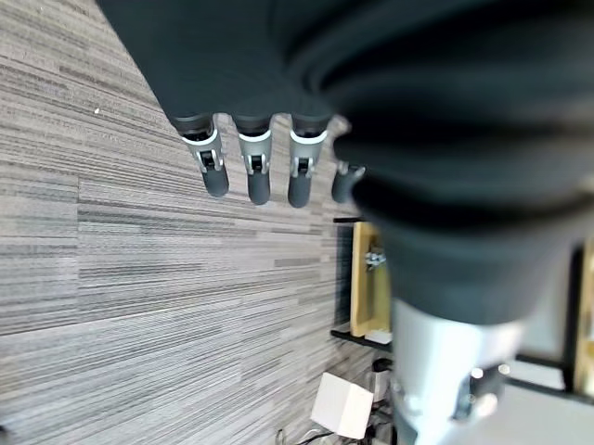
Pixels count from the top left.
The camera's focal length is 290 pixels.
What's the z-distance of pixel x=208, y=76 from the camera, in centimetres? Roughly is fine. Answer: ~8 cm
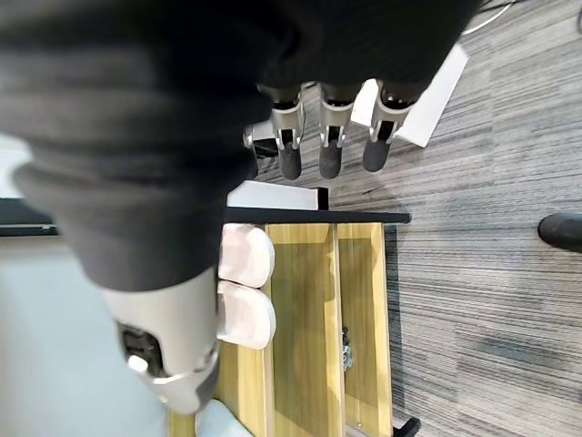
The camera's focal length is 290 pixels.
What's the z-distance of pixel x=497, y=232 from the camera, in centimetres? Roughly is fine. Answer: ~60 cm
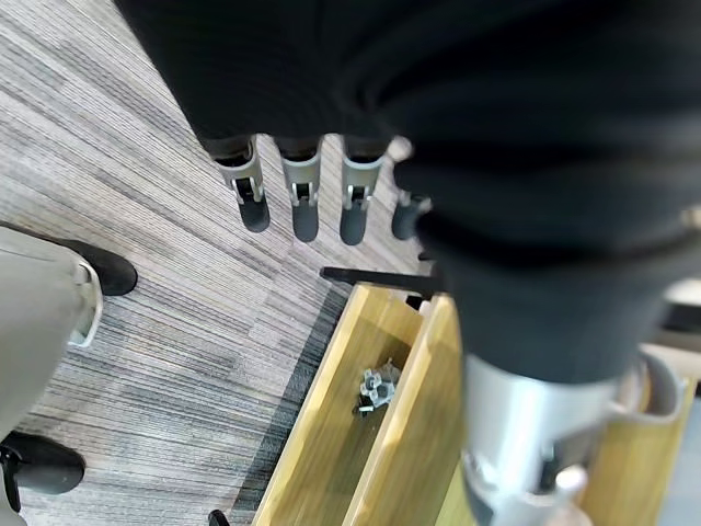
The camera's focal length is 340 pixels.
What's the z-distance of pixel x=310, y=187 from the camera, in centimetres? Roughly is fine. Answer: ~17 cm
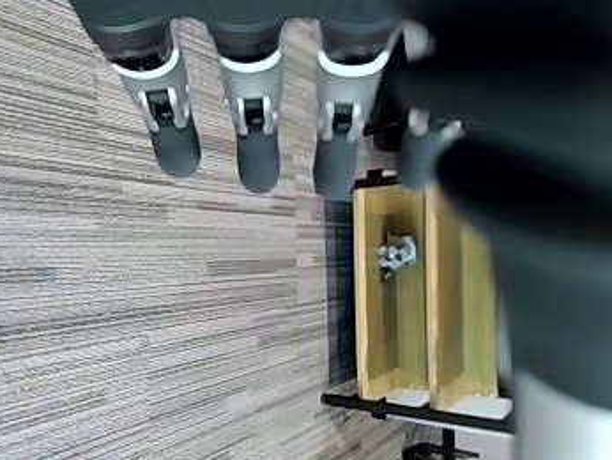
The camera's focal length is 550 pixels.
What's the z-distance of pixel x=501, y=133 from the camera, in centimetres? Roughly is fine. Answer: ~6 cm
